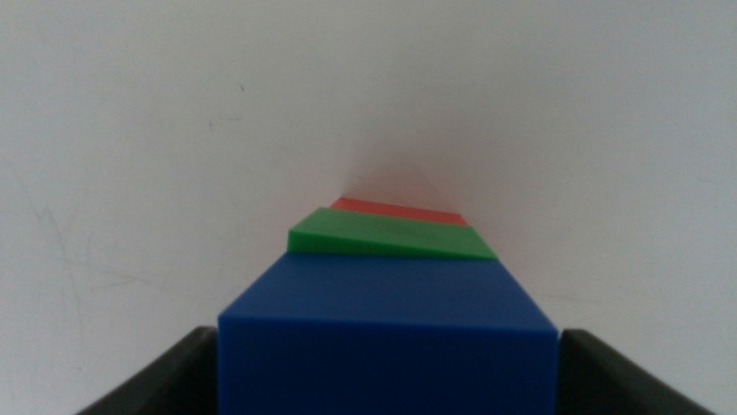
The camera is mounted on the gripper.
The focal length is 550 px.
- Find the blue cube and give the pixel.
= (385, 356)
- Locate the green cube with one point.
= (391, 236)
